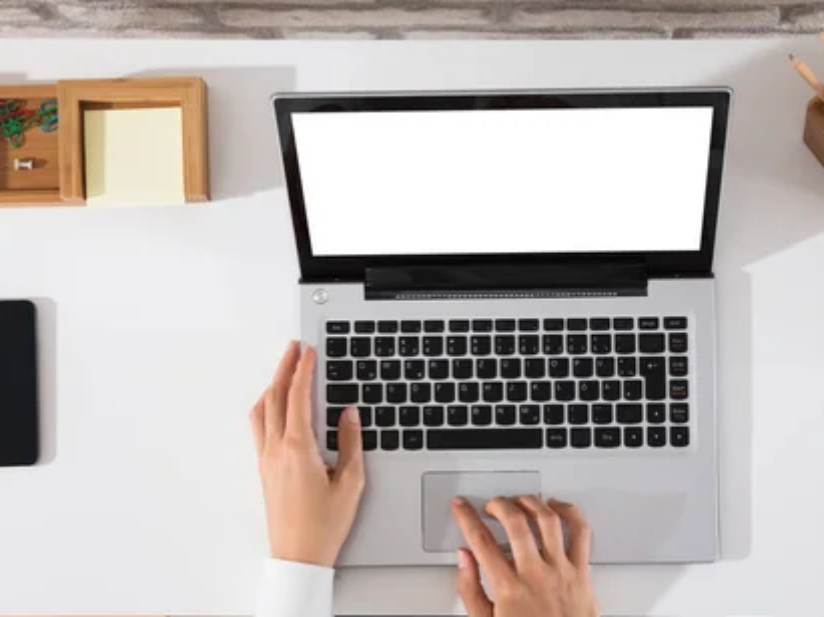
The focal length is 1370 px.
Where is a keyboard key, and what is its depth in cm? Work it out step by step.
Location: (484, 439)
Edge pixels: (428, 439), (542, 439)
Size in the image = 542 - 428 = 114 px
True size ≈ 9.1 cm
Distance = focal length × true size / size in the image = 1370 × 9.1 / 114 = 109.4 cm
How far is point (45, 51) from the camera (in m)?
1.118
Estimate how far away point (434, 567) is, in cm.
110.3
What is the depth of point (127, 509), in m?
1.116
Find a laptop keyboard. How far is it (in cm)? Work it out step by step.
Location: (512, 381)
Edge pixels: (327, 381), (688, 381)
Size in the image = 688 - 327 = 361 px
True size ≈ 28.7 cm
Distance = focal length × true size / size in the image = 1370 × 28.7 / 361 = 108.9 cm
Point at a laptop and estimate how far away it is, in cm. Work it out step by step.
Location: (514, 309)
Edge pixels: (414, 97), (638, 561)
Size in the image = √((638 - 414)² + (561 - 97)²) = 515 px
True size ≈ 40.8 cm
Distance = focal length × true size / size in the image = 1370 × 40.8 / 515 = 108.5 cm
